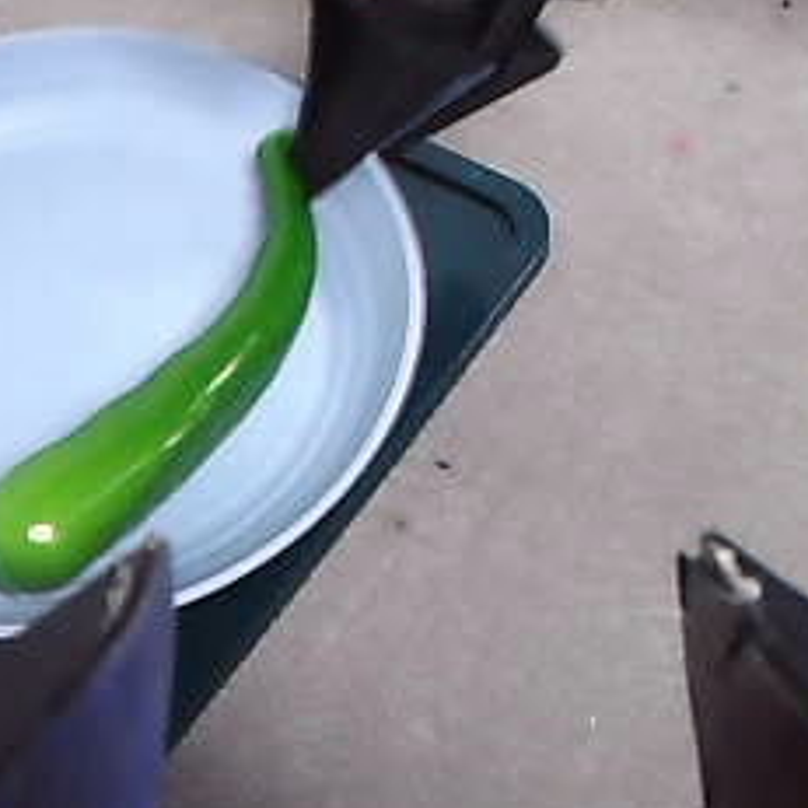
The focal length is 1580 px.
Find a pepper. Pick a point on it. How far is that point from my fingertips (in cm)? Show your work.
Where the fingertips would meet: pixel (431, 592), depth ≈ 13.3 cm
Pepper: pixel (82, 487), depth ≈ 43.7 cm
Forward = object depth - fingertip depth = 43.7 - 13.3 = 30.4 cm
Right of the fingertips ≈ -9.6 cm
Down from the fingertips ≈ 3.3 cm
Straight-line distance = sqrt(forward^2 + right^2 + down^2) = sqrt(30.4^2 + (-9.6)^2 + 3.3^2) = 32.1 cm
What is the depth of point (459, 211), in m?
0.56
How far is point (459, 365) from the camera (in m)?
0.52
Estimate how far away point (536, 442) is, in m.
0.50
